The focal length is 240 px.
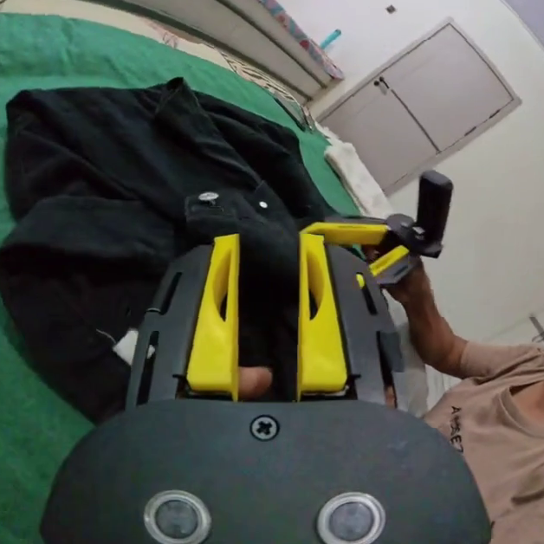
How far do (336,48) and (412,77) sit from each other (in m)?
0.840

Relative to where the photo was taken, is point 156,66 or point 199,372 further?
point 156,66

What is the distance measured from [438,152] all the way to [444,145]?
0.303ft

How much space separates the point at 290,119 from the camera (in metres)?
0.719

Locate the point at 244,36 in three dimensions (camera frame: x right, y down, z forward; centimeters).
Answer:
(-16.5, -133.9, 97.6)

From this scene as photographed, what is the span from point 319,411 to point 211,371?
33 millimetres

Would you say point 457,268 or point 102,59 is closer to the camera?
point 102,59

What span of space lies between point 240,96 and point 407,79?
7.321ft

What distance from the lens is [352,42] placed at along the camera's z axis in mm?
1661

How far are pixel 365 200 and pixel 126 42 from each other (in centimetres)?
82.0

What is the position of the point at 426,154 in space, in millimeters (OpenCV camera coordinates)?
(1457, -1055, 1823)

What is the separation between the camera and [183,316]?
0.081 m

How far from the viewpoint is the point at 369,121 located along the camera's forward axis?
6.404 feet

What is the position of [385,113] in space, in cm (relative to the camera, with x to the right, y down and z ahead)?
(110.0, -148.5, 184.6)

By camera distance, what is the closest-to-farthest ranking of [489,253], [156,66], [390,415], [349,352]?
1. [390,415]
2. [349,352]
3. [156,66]
4. [489,253]

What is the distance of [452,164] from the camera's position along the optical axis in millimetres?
1703

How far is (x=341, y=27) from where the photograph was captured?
5.300ft

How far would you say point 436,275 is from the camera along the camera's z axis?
2076 millimetres

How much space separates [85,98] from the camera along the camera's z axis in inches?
6.29

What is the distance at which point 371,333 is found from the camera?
7.7cm

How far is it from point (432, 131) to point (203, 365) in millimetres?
2580

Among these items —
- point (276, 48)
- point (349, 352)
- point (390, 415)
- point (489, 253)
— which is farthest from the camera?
point (489, 253)

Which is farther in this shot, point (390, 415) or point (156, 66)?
point (156, 66)
